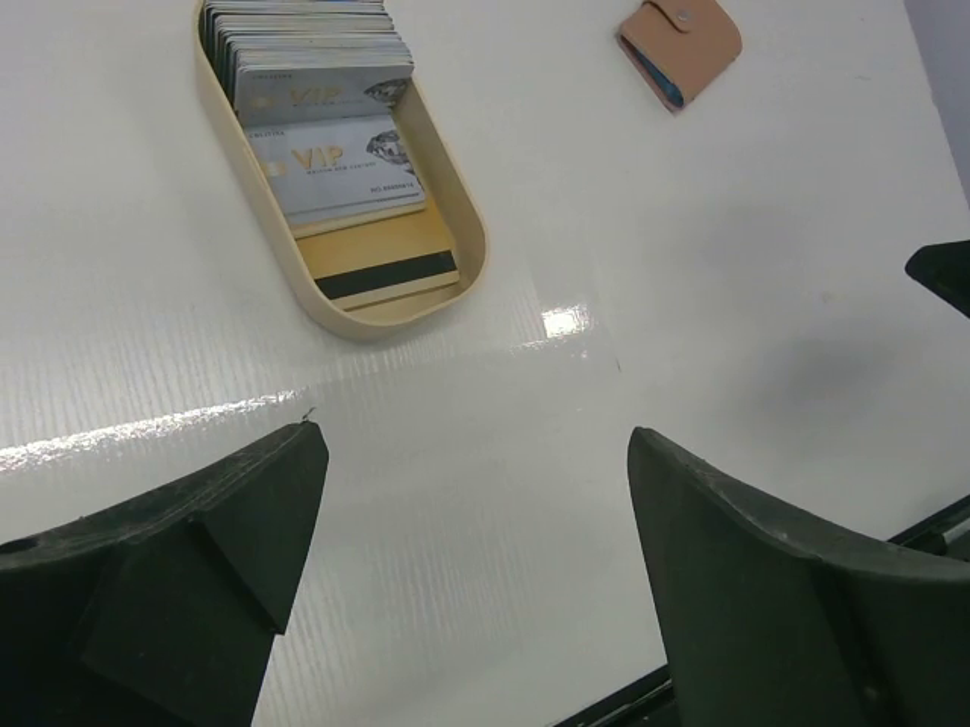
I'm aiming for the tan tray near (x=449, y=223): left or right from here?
left
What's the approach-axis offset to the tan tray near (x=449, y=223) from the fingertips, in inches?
8
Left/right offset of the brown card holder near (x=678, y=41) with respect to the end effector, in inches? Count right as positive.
6
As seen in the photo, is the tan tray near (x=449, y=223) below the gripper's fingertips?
no
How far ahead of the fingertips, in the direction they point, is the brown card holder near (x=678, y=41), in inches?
16
